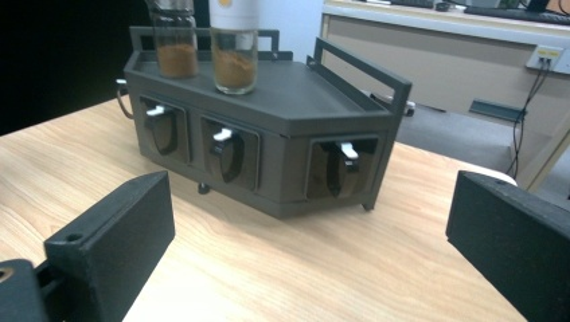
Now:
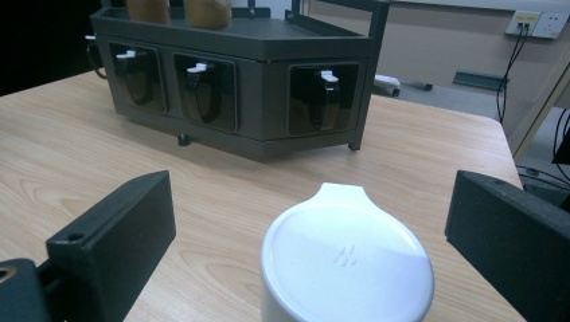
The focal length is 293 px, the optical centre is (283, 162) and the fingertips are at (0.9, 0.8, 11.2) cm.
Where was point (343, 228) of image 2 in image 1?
out of view
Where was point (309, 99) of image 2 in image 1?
[328, 167]
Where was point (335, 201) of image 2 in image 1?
out of view
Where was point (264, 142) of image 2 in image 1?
[281, 205]
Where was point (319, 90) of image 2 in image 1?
[338, 160]
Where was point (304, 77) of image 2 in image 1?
[324, 149]
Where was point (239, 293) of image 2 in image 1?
out of view
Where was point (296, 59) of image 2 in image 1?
[318, 134]
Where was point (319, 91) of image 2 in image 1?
[338, 161]
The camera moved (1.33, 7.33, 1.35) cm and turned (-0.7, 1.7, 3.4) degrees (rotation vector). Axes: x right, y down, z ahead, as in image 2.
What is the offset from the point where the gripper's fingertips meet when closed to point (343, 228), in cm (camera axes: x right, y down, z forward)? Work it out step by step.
Same point in image 1: out of view, so can't triangulate
Depth ≈ 11.8 cm
Right of the camera = (x - centre x) · depth / focal length = (343 - 283) · 11.8 / 293 = 2.4 cm
Down from the camera = (y - centre y) · depth / focal length = (228 - 162) · 11.8 / 293 = 2.7 cm
From the fingertips = (right, down, depth) - fingertips = (2.4, 2.7, 11.8) - (0.9, 0.8, 11.2) = (1.5, 1.9, 0.6) cm
Between the fingers? no
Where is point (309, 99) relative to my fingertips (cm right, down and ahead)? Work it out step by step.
Same point in image 1: (328, 167)
Lens distortion: small
Without the rotation = (328, 167) rotated by (0.7, -1.7, -3.4) degrees = (319, 161)
Shift in y = 161 - 99 = 62 px
Pixels from centre = 161 - 162 = -1 px
Depth = (focal length · move down - pixels from centre · move ahead) / shift = (293 · 7.33 - (-1) · 1.35) / 62 = (2147.69 - (-1.35)) / 62 = 2149.04 / 62 = 34.7 cm
Right of the camera = (x - centre x) · depth / focal length = (309 - 283) · 34.7 / 293 = 3.1 cm
Down from the camera = (y - centre y) · depth / focal length = (99 - 162) · 34.7 / 293 = -7.5 cm
From the fingertips = (right, down, depth) - fingertips = (3.1, -7.5, 34.7) - (0.9, 0.8, 11.2) = (2.2, -8.3, 23.5) cm
Between the fingers? no
